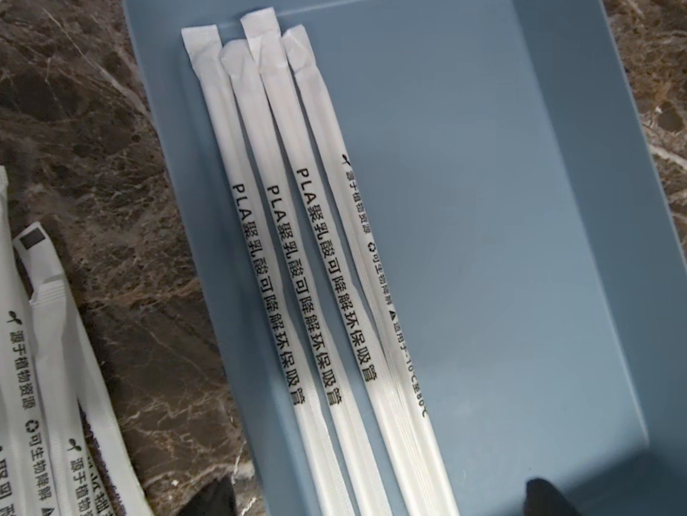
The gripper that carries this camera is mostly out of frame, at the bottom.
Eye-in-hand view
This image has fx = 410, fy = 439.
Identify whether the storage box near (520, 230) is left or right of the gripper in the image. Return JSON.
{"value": "right"}
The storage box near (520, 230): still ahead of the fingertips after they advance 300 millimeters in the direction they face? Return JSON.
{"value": false}
